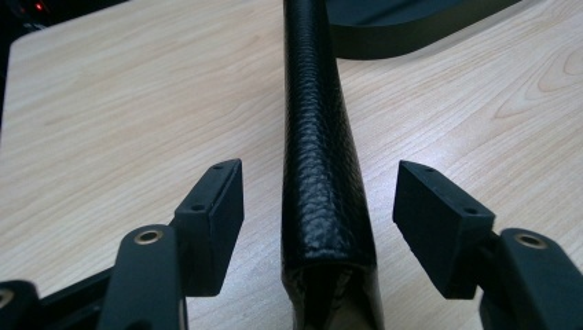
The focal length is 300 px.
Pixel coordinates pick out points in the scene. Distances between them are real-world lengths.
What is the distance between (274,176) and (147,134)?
11.7cm

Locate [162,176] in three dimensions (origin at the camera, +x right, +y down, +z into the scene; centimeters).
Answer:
(-8.9, 0.8, 20.7)

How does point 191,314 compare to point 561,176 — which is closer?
point 191,314

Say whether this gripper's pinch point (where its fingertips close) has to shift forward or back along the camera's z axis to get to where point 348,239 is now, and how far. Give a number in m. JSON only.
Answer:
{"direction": "back", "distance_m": 0.049}

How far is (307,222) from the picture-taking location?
68 millimetres

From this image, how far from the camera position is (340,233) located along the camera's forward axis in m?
0.066

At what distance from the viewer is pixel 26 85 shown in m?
0.313

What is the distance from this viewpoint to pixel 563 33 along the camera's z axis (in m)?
0.250

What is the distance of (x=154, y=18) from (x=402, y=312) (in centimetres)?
42.0

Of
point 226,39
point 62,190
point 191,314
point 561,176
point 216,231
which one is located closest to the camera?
point 216,231

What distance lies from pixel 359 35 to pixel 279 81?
3.00 inches

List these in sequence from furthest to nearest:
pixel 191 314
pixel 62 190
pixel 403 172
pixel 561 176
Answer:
pixel 62 190
pixel 561 176
pixel 191 314
pixel 403 172

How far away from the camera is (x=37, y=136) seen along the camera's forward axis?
0.834 feet

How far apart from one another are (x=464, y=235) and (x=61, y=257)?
21.0 cm

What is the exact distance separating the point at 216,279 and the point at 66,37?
1.470 ft

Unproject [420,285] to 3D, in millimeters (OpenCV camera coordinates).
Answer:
(61, 57, 141)

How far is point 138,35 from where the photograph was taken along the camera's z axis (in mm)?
356

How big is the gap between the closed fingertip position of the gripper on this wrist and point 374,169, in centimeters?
8.5

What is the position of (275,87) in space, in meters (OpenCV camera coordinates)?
(-0.014, -0.067, 0.255)

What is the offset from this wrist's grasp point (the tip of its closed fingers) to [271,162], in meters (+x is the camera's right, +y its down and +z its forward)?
(-0.023, -0.009, 0.088)

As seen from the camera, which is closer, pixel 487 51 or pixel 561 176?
pixel 561 176

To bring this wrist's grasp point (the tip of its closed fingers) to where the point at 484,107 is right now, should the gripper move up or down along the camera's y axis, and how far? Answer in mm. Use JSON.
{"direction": "up", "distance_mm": 48}

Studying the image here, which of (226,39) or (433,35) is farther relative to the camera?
(226,39)

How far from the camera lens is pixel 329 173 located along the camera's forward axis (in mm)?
77

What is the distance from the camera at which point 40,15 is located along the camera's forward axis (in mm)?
1399

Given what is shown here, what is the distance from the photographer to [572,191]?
0.161 meters

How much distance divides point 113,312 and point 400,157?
176mm
